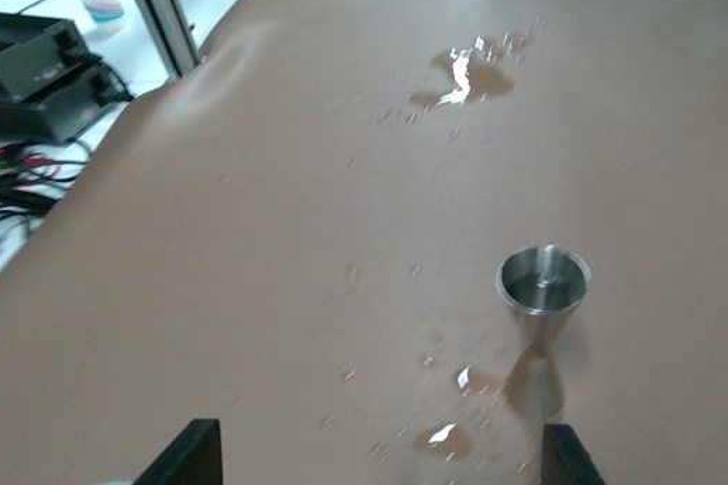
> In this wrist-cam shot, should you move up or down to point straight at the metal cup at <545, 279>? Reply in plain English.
Shift up.
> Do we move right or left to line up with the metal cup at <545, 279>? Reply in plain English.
The answer is right.
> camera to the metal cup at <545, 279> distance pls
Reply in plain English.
Looks like 310 mm.
